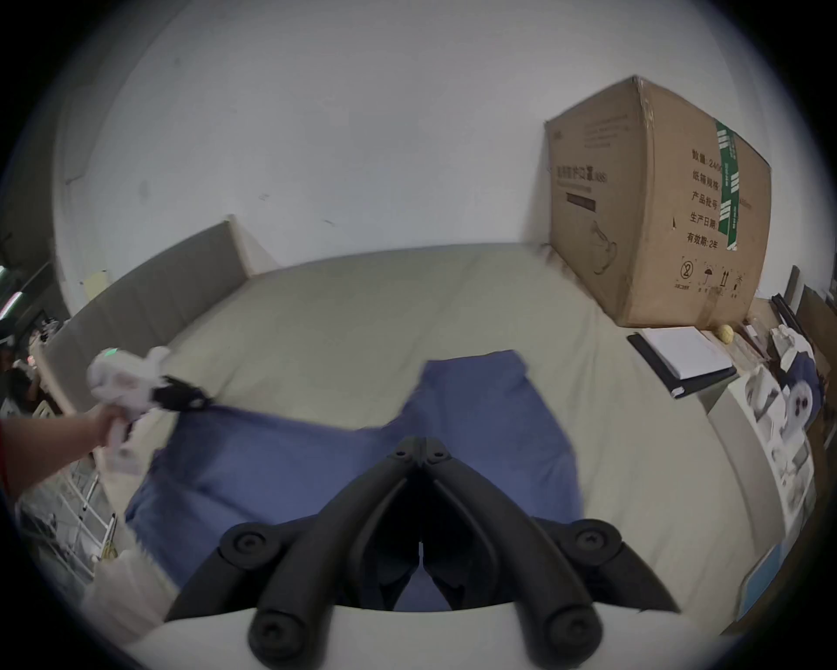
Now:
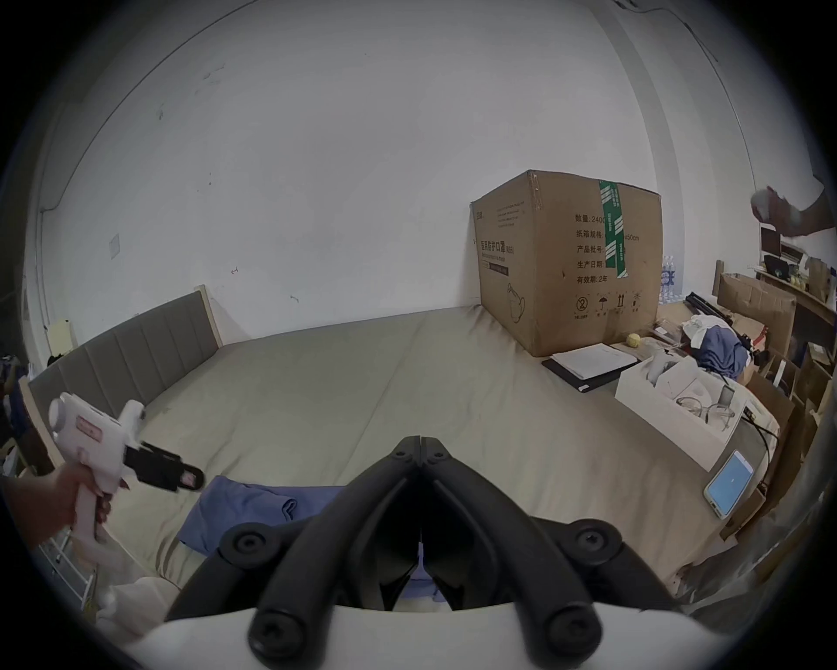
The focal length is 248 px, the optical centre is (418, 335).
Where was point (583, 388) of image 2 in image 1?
[677, 393]
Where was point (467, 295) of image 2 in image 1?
[534, 230]
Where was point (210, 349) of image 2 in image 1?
[236, 280]
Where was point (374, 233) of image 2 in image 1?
[424, 147]
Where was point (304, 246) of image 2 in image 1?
[340, 163]
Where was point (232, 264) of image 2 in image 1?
[260, 189]
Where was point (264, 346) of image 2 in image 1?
[293, 277]
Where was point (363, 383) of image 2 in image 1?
[391, 331]
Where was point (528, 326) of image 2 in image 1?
[617, 283]
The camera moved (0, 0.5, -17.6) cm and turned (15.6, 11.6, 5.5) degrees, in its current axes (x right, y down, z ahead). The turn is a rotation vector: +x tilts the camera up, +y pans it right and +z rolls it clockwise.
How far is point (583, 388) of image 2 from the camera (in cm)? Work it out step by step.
Same point in image 1: (677, 393)
Lens distortion: too large to triangulate
Depth ≈ 46.4 cm
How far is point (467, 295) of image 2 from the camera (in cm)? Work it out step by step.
Same point in image 1: (534, 230)
Lens distortion: too large to triangulate
Depth ≈ 119.8 cm
